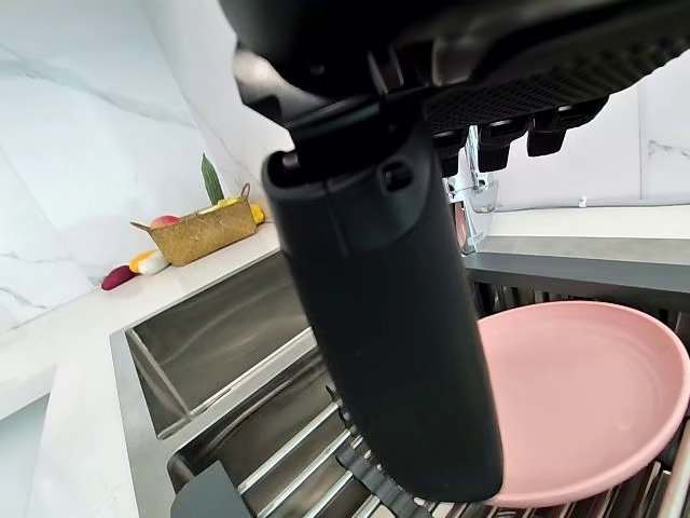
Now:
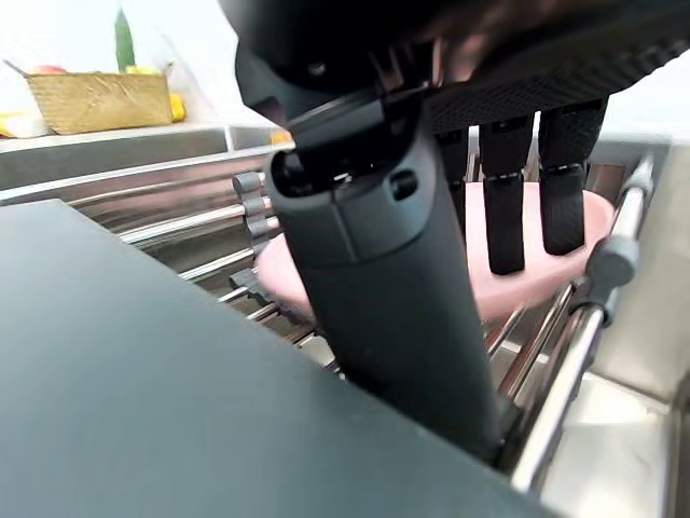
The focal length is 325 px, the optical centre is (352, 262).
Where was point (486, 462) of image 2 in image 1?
out of view
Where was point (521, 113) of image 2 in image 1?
on the gripper
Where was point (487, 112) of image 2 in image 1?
on the gripper
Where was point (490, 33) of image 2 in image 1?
on the gripper
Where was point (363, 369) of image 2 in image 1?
on the gripper
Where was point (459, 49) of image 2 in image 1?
on the gripper
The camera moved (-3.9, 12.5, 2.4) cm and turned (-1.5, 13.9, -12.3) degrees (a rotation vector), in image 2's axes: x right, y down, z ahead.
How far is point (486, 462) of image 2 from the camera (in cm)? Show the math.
Same point in image 1: out of view, so can't triangulate
Depth by eye ≈ 7.1 cm
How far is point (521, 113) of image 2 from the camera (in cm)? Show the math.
Same point in image 1: it moves with the camera, so can't triangulate
Depth by eye ≈ 6.9 cm
